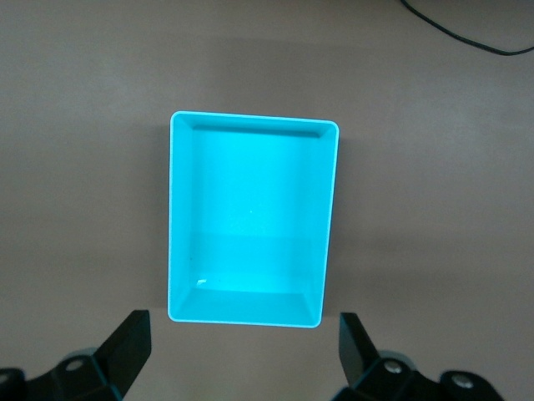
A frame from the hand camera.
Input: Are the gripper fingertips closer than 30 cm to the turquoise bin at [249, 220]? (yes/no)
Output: No.
